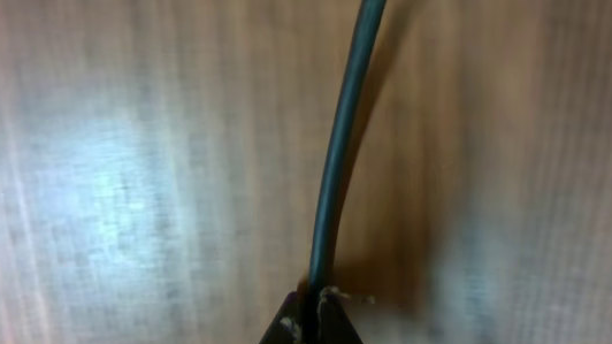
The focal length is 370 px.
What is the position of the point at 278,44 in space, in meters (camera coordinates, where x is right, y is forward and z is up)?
(-0.006, 0.082, 0.028)

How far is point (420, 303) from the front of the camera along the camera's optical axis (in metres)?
0.09

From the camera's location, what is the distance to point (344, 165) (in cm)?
8.6

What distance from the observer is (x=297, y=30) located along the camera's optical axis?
81 mm

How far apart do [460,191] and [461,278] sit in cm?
2.2

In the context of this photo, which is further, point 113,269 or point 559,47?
point 113,269

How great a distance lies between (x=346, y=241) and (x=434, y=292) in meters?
0.03

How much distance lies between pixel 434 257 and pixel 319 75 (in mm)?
51

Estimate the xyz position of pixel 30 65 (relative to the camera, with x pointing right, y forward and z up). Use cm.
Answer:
(-6.4, 8.9, 2.5)

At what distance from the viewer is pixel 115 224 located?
0.10 meters

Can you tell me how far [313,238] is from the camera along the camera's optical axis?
3.58 inches

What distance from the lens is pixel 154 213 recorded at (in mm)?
94

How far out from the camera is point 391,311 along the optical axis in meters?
0.09

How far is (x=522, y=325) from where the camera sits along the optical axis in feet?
0.30

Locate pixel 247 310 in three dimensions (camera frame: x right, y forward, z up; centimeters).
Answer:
(-1.5, 9.8, -3.6)

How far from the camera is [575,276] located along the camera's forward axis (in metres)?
0.09

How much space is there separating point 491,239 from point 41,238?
0.11 meters

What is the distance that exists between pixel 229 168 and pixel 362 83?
0.04 metres

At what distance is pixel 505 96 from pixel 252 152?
0.189 ft
